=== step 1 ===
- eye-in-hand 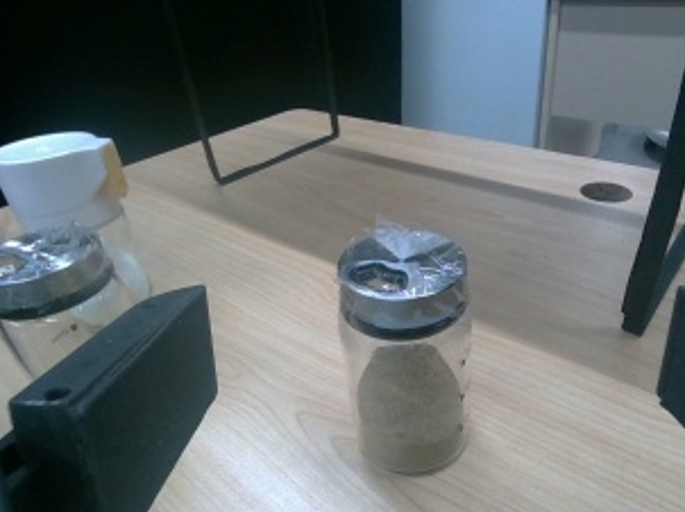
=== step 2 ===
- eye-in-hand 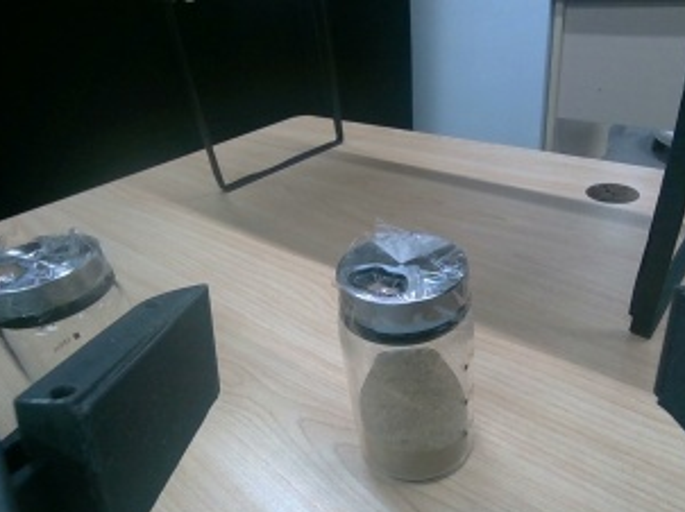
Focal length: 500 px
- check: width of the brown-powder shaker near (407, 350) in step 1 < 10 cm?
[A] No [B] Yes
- B
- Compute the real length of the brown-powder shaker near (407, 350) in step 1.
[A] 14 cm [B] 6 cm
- A
